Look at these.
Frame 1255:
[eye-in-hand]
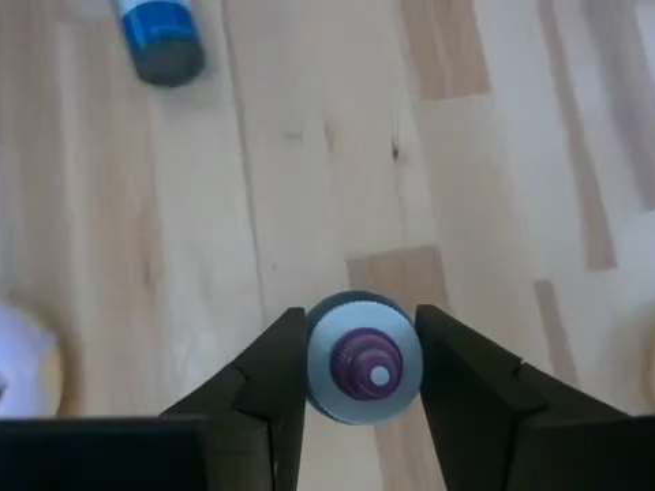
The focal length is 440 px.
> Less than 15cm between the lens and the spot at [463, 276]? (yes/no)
No
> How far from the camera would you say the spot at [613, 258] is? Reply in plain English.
About 22.1cm.
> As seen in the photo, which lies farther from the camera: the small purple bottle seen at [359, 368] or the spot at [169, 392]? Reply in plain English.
The spot at [169, 392], by depth.
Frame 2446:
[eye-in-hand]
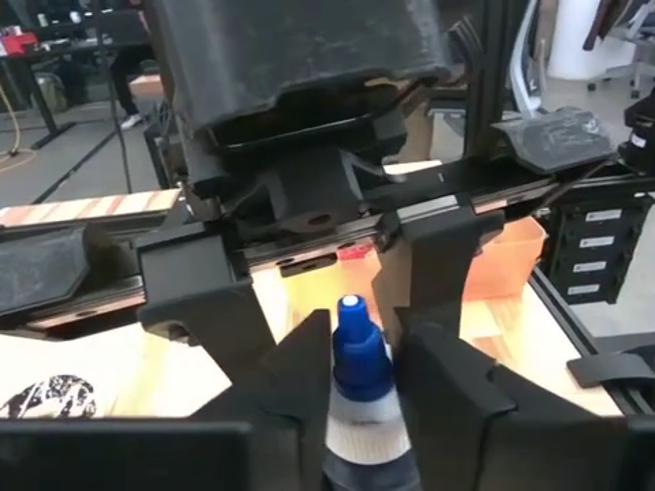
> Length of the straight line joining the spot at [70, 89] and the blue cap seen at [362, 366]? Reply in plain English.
~568.6cm
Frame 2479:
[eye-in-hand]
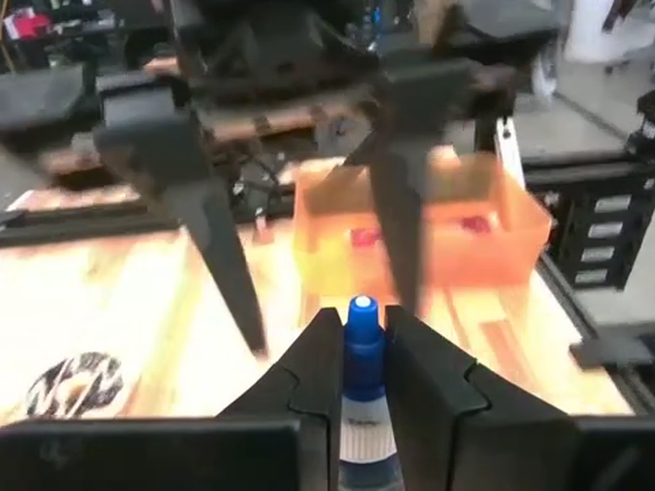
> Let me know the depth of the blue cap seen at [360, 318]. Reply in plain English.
9.8cm from the camera.
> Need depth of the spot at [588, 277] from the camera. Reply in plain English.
67.8cm, roughly.
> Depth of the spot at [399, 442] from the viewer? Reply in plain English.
8.8cm or so.
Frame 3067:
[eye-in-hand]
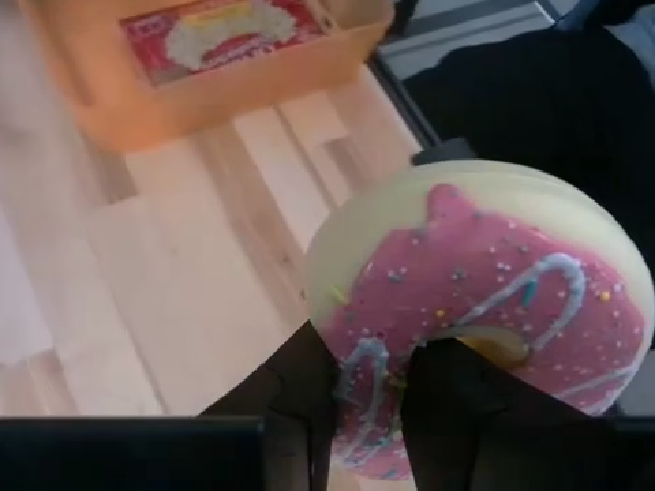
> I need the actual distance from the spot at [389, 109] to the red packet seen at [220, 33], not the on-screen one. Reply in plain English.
Around 16.1cm, point to point.
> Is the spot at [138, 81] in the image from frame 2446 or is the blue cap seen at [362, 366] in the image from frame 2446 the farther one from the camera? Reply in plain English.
Looks like the spot at [138, 81] in the image from frame 2446.
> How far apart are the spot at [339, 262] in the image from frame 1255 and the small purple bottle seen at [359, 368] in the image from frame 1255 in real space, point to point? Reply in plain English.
~12.9cm
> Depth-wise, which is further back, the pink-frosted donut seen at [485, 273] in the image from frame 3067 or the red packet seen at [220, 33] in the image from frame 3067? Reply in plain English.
the red packet
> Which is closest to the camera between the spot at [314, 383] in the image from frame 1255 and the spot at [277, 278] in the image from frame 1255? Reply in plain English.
The spot at [314, 383] in the image from frame 1255 sits closer.
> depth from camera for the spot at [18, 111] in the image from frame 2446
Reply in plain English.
Looks like 458.8cm.
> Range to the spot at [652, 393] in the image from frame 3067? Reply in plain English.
Roughly 128.4cm.
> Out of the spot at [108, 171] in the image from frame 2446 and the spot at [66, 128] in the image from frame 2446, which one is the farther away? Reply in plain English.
The spot at [66, 128] in the image from frame 2446, I'd say.
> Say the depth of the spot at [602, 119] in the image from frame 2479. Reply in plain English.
Roughly 315.6cm.
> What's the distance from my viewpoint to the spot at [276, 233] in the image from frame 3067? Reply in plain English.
Looks like 33.9cm.
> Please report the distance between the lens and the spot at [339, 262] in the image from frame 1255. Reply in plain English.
The depth is 21.8cm.
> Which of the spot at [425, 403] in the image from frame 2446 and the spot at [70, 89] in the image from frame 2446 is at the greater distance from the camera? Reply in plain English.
I think the spot at [70, 89] in the image from frame 2446.
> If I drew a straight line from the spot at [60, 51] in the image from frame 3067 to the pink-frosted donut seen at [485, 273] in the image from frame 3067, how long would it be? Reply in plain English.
Roughly 40.4cm.
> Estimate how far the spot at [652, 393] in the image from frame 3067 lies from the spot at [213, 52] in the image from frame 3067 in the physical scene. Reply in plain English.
Around 151.5cm, point to point.
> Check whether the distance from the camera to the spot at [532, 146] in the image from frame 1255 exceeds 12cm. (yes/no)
Yes
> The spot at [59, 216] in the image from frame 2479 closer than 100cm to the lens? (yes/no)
Yes
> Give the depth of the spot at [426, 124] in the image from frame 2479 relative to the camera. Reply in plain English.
It's about 14.1cm away.
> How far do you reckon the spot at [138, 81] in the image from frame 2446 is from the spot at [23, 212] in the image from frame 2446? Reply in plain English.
approx 123.7cm
